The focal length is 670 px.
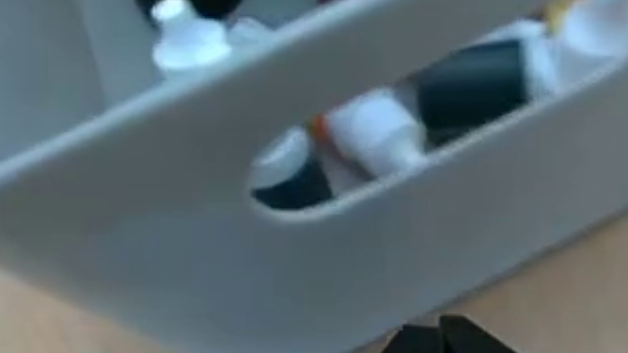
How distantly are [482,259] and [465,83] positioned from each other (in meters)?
0.035

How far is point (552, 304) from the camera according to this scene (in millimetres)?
126

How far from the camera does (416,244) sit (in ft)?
0.351

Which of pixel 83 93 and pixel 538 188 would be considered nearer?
pixel 538 188

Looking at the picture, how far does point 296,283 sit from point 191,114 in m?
0.039

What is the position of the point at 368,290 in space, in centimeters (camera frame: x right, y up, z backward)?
(0.9, -1.9, -11.1)

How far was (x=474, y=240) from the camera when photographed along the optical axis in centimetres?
11.6

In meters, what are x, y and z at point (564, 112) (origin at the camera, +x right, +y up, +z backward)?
(0.038, 0.010, -0.100)

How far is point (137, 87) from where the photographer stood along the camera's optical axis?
19.6cm

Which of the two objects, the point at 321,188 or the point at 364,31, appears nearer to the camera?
the point at 364,31

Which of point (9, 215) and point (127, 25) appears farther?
point (127, 25)

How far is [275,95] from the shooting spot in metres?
0.073

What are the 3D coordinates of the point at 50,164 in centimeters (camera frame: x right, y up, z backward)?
(-2.5, 0.1, -6.8)

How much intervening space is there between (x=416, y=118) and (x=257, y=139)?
0.071 metres

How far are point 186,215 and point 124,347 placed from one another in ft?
0.264

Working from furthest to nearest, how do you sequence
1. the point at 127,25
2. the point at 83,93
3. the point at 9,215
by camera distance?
1. the point at 127,25
2. the point at 83,93
3. the point at 9,215

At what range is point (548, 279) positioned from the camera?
130mm

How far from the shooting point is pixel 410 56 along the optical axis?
0.079 metres

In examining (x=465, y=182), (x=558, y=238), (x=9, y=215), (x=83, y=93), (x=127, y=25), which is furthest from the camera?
(x=127, y=25)

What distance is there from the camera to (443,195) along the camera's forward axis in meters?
0.103

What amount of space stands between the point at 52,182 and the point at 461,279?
81mm

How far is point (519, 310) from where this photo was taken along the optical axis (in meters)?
0.128

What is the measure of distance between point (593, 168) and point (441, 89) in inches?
1.38
